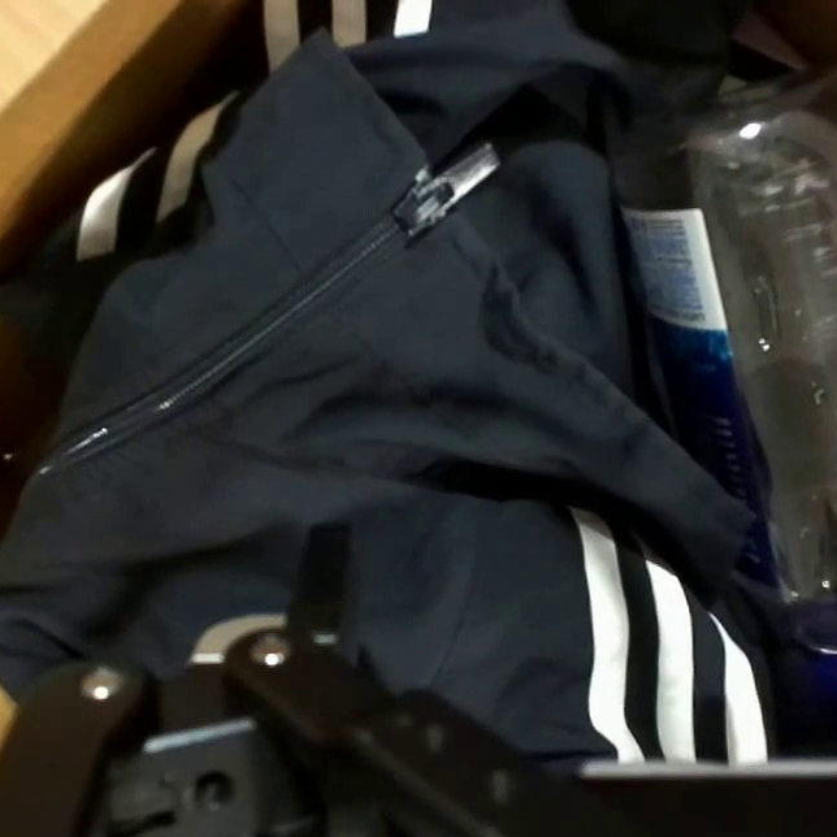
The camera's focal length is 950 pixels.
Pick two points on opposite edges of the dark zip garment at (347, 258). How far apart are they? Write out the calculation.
Real span: about 13.7 cm
Edge pixels: (77, 462), (493, 149)
Span in the image = sqrt((493 - 77)^2 + (462 - 149)^2) = 521 px
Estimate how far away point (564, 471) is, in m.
0.24
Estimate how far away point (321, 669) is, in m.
0.11
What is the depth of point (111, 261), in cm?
25.3
